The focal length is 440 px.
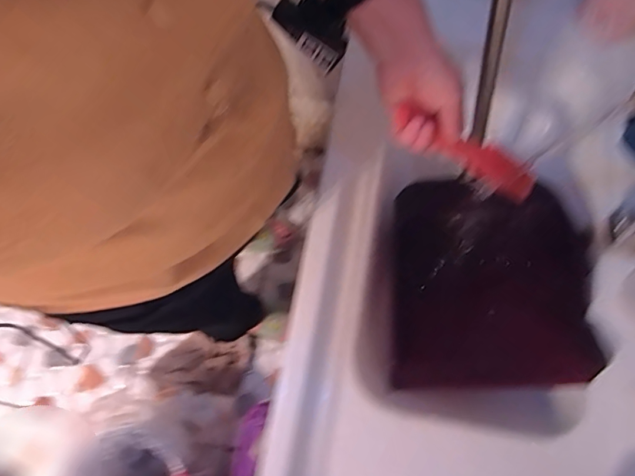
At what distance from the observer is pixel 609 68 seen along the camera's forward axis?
574 millimetres

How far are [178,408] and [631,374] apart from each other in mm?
997

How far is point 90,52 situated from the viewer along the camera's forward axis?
0.480ft

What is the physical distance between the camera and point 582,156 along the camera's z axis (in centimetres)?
57.9

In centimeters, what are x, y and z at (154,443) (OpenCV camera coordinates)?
(-35.3, 44.5, 94.3)

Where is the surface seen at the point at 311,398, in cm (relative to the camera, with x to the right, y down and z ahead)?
(-0.6, 17.3, 47.0)

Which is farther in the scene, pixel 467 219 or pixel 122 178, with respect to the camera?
pixel 467 219

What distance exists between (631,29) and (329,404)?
0.594 metres

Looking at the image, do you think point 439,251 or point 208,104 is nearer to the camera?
point 208,104

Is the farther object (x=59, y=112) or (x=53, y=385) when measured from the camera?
(x=53, y=385)

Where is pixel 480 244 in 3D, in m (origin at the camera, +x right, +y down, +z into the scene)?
(0.207, 0.009, 0.553)

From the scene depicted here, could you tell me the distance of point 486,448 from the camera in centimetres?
47.5

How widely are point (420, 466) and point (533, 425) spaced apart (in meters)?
0.140

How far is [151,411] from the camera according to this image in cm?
107.7

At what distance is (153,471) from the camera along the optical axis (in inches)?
41.78

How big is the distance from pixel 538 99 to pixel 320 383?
1.632 ft

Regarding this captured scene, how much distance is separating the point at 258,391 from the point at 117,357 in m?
0.408

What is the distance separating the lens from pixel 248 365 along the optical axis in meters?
1.211

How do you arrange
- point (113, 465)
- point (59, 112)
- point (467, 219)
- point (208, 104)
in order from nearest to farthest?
point (59, 112), point (208, 104), point (467, 219), point (113, 465)

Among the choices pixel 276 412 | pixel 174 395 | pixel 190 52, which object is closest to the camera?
pixel 190 52

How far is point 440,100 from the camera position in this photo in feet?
1.330

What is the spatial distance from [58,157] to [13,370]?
4.396ft

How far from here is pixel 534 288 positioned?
0.531 metres
